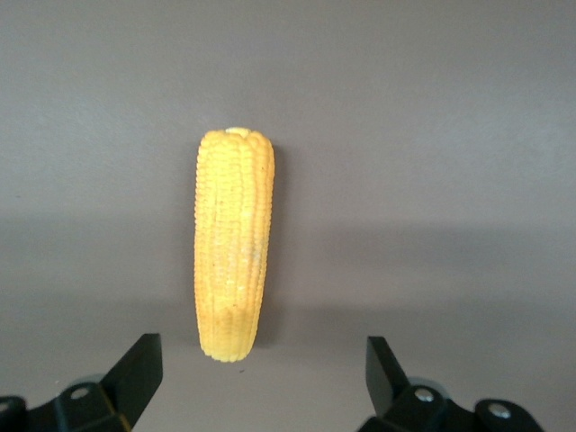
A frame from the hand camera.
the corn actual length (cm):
15.3
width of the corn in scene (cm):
4.6
